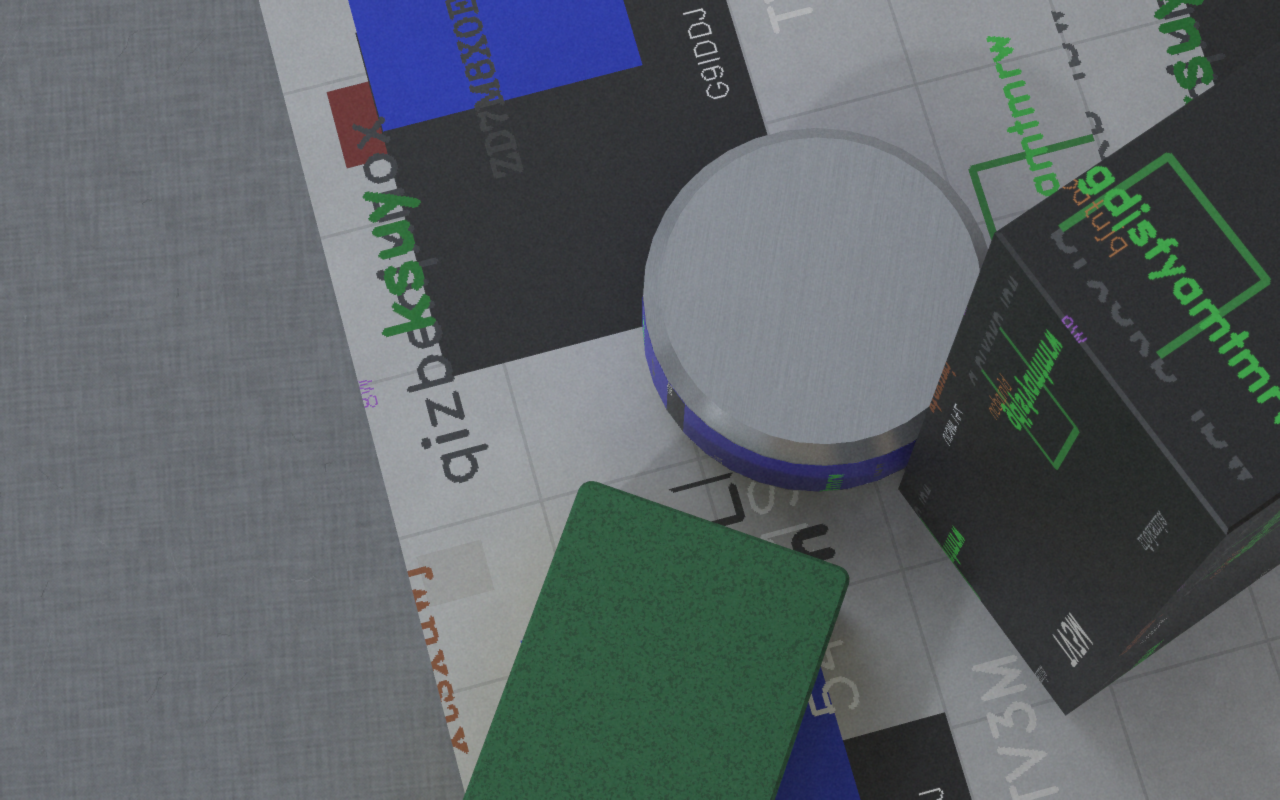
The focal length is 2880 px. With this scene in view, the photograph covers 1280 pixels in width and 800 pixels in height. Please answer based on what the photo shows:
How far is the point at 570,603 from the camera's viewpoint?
0.665 m

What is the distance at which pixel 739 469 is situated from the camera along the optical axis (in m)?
0.703

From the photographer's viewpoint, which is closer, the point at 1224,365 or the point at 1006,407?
the point at 1224,365

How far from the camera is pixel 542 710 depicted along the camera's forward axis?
0.658 meters

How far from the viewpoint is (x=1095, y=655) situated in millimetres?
637

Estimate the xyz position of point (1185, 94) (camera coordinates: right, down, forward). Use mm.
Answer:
(140, -78, 740)

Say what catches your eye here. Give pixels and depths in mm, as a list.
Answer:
- can [808,305]: 687 mm

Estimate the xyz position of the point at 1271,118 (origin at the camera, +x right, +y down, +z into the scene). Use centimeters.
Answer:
(11.6, -5.2, 52.9)

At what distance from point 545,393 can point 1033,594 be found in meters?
0.138

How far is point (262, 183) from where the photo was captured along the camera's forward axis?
73.3 cm

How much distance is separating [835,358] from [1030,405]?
0.396 ft

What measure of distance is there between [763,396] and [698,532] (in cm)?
3.7

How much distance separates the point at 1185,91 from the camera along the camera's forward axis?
0.740 m

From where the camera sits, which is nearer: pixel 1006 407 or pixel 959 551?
pixel 1006 407

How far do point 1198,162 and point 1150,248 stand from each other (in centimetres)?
1.9

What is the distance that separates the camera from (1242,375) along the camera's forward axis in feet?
1.691

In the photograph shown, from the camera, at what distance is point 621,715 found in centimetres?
65.8

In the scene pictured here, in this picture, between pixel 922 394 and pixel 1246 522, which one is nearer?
pixel 1246 522
